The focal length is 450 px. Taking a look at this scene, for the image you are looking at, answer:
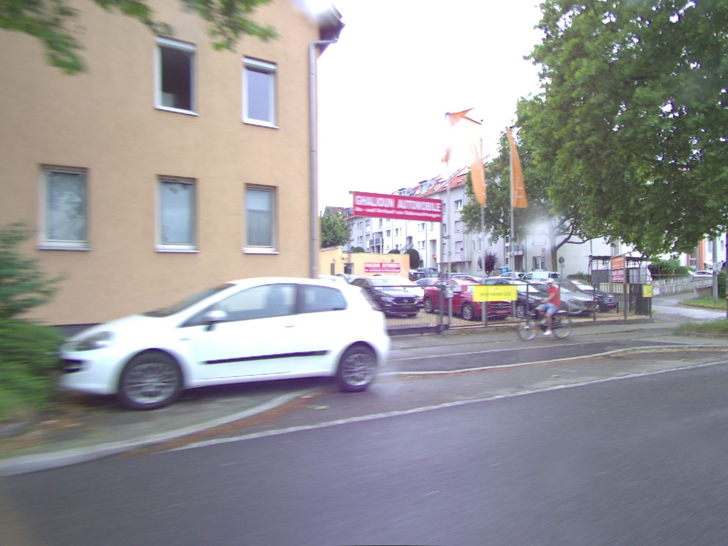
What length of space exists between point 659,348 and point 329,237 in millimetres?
52426

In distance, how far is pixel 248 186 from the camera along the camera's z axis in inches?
443

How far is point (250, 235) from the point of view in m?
11.3

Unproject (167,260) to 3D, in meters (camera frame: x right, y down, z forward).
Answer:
(-4.33, -0.26, 10.23)

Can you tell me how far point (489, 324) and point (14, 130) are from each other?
13014 millimetres

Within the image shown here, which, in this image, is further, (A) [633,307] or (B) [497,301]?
(A) [633,307]

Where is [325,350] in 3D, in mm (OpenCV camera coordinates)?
(-502, 975, 5916)

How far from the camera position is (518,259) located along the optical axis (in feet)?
167

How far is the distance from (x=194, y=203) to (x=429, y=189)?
56912mm

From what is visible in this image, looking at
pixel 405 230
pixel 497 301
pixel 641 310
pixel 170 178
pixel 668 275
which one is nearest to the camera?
pixel 170 178

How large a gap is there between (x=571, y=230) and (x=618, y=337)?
29991 millimetres

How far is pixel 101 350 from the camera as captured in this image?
4885 mm

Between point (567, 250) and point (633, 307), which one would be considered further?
point (567, 250)

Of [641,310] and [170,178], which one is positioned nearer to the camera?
[170,178]

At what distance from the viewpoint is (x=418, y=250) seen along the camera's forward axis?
222ft

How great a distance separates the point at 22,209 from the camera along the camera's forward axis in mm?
9112

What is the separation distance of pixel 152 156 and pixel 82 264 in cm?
259

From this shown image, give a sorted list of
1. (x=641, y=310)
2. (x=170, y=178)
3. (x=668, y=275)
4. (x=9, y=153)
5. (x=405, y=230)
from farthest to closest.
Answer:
(x=405, y=230), (x=668, y=275), (x=641, y=310), (x=170, y=178), (x=9, y=153)

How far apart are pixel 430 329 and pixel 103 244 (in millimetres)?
8822

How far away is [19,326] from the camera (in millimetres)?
5060

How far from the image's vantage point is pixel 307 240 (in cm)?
1166

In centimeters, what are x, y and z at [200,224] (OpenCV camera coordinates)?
(-373, -107, 1054)

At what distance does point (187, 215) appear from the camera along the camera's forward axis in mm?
10764
